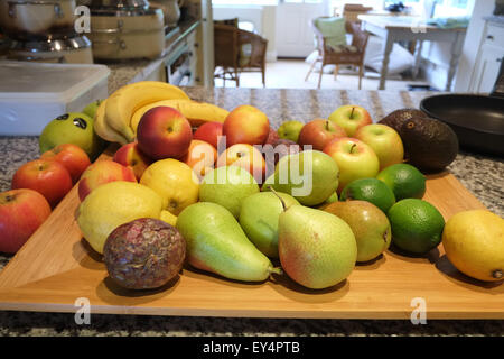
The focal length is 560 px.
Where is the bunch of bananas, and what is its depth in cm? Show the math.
Location: (143, 100)
Opposite edges: (95, 116), (227, 111)
Apparent size = √((227 - 95)² + (116 - 111)²) = 132 px
Physical size ≈ 17.8 cm
Depth = focal length · physical size / apparent size = 560 · 17.8 / 132 = 75.5 cm
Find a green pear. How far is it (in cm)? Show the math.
Location: (221, 244)
Opposite edges: (182, 211), (266, 278)
Apparent size = √((266 - 182)² + (278 - 211)²) = 107 px
Physical size ≈ 10.3 cm
Depth = focal length · physical size / apparent size = 560 · 10.3 / 107 = 53.9 cm
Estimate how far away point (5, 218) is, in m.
0.578
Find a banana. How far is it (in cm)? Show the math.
Location: (187, 110)
Opposite edges: (133, 113), (229, 111)
Apparent size = √((229 - 133)² + (113 - 111)²) = 96 px
Physical size ≈ 13.0 cm
Depth = focal length · physical size / apparent size = 560 · 13.0 / 96 = 75.8 cm
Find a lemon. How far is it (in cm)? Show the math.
Location: (115, 209)
Opposite edges: (78, 226), (154, 191)
Apparent size = √((154 - 78)² + (226 - 191)²) = 84 px
Physical size ≈ 8.1 cm
Depth = focal length · physical size / apparent size = 560 · 8.1 / 84 = 54.0 cm
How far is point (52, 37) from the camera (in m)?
1.000
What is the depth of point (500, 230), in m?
0.542
